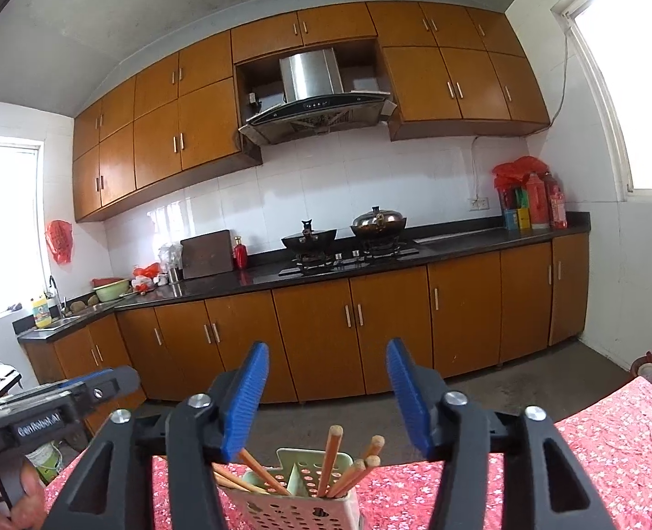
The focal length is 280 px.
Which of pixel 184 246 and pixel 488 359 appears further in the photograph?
pixel 184 246

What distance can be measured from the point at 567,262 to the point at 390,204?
3.957 ft

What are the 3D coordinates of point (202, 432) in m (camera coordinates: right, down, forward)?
(-0.039, 0.051, 0.070)

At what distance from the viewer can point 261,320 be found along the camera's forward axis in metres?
1.36

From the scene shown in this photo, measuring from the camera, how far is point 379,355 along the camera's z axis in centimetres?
135.5

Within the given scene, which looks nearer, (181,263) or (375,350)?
(375,350)

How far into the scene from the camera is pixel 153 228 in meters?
1.95

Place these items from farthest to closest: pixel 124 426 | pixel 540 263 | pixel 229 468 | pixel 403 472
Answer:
pixel 540 263
pixel 229 468
pixel 403 472
pixel 124 426

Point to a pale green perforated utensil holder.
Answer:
(303, 513)

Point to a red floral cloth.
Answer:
[602, 470]

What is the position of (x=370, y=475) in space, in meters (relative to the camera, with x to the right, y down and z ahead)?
(0.066, 0.310, 0.327)

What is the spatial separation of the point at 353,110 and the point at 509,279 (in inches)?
49.35

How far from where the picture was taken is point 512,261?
1.23 metres

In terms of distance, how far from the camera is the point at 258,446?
115.4 centimetres

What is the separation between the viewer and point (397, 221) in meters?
1.44

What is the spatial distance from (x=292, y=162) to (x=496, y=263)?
1.39 metres

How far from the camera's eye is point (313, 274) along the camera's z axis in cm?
132.3

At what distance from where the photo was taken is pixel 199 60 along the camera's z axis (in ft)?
4.45

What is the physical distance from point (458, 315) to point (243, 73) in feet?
6.40
